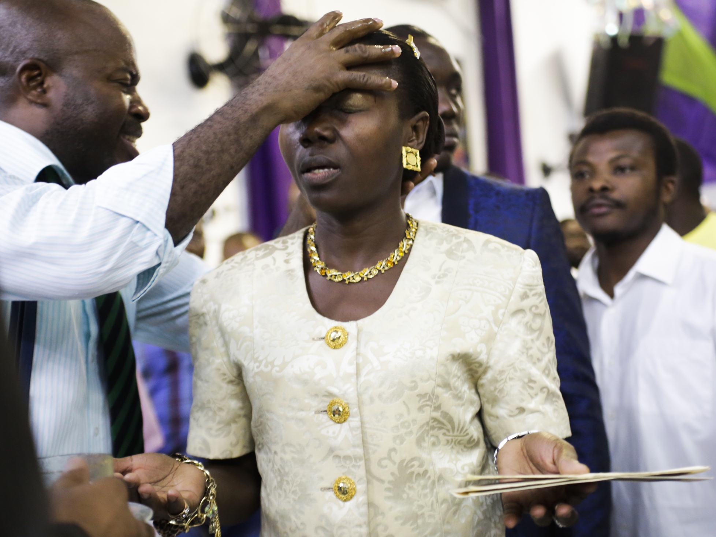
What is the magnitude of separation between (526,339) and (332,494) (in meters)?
0.41

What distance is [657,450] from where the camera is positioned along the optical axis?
2.01m

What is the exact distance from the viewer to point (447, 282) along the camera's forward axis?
50.0 inches

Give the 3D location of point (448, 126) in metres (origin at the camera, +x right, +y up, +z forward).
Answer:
(0.25, 0.39, 2.02)

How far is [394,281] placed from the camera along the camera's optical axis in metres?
1.31

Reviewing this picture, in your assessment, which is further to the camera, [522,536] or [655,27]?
[655,27]

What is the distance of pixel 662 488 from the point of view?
1.98m

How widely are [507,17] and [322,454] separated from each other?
273 inches

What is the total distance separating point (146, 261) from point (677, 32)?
7793mm

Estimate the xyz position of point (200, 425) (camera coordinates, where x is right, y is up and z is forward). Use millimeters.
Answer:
(-286, -284, 1341)

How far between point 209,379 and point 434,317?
0.42m

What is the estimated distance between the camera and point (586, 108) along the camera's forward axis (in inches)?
292

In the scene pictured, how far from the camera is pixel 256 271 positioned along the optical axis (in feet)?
4.49

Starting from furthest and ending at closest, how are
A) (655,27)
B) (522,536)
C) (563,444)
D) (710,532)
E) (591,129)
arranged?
(655,27), (591,129), (710,532), (522,536), (563,444)

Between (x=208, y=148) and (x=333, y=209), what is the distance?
24 cm

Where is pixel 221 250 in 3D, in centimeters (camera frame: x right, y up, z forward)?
(-85, 11, 462)

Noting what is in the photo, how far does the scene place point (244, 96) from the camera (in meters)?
1.31

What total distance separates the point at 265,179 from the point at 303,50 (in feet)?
12.7

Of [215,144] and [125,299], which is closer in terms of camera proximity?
[215,144]

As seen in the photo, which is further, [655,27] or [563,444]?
[655,27]

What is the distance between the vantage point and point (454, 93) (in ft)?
6.74

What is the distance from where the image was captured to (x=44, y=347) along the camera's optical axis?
141 centimetres

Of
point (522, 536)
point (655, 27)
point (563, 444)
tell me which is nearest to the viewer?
point (563, 444)
